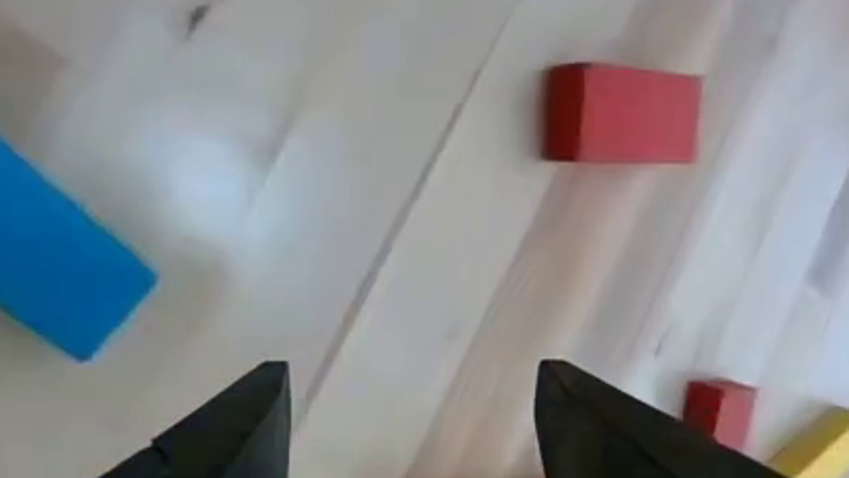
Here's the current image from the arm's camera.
Suppose the yellow block at (823, 452) and the red block at (618, 109) swapped spots. In the image, which side of the red block at (618, 109) would the yellow block at (823, 452) then be on: right or left?
Answer:
left
If the image were flipped so that left becomes right, which side of the red block at (618, 109) would the yellow block at (823, 452) be on, right or left?
Answer:
left
After applying np.flipud to the image, which would appear higher, the red block at (618, 109) or the yellow block at (823, 452)?
Answer:
the yellow block
In pixel coordinates where y counts downward from the top row, which of the yellow block at (823, 452) or the red block at (618, 109) has the smaller y value?
Answer:
the red block
Rebuilding this photo as paper cutout layers, should the yellow block at (823, 452) be placed behind the red block at (618, 109)?
Answer:
yes
